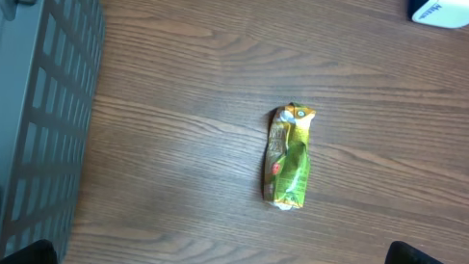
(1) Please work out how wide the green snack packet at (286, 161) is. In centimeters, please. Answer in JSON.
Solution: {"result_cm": 5.5}
